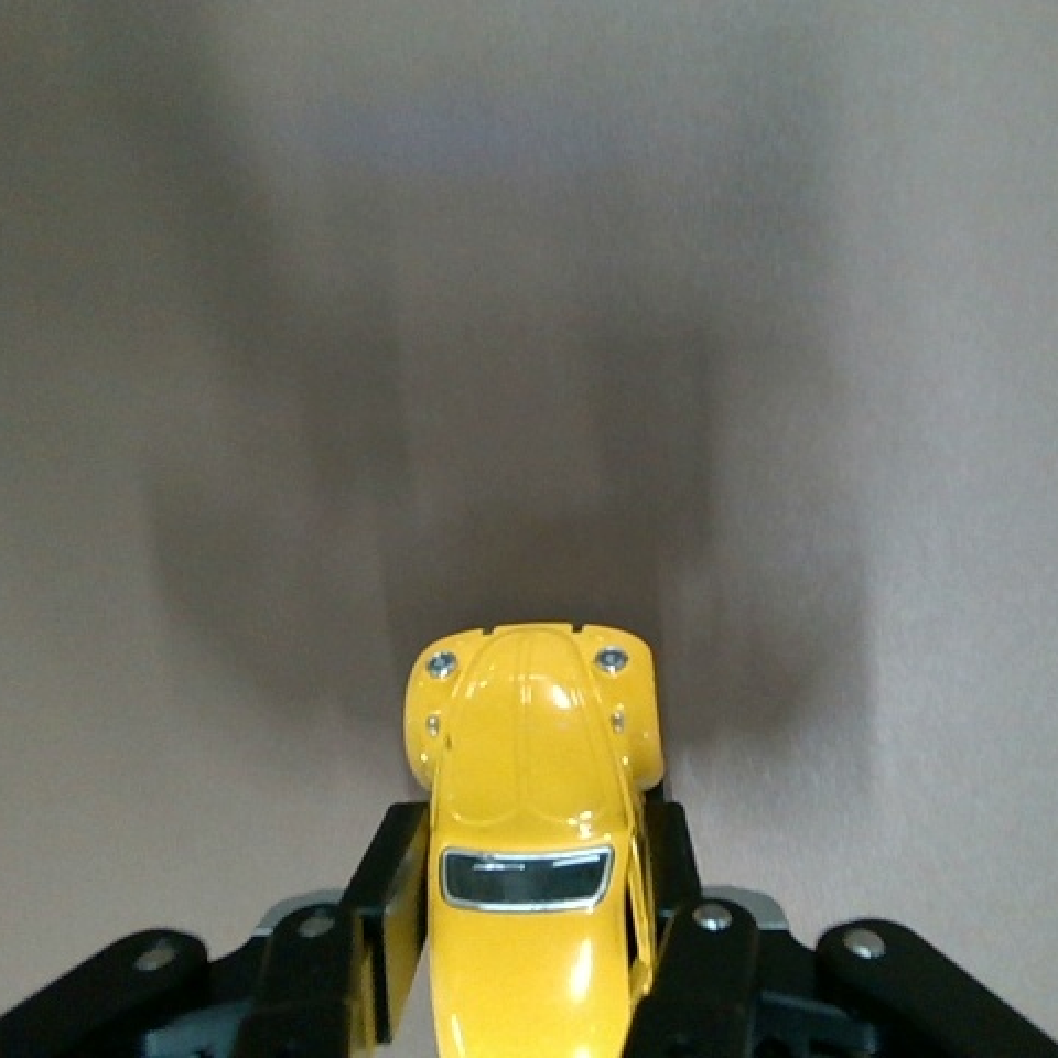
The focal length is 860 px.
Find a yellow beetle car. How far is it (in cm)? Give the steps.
Position in the image: (532, 737)
Edges: (430, 840), (644, 840)
Size in the image = 644 - 430 = 214 px
Real size ≈ 3.3 cm
Distance = focal length · real size / size in the image = 860 · 3.3 / 214 = 13.3 cm
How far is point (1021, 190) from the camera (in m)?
0.149
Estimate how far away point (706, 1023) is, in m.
0.088
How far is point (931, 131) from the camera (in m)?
0.149
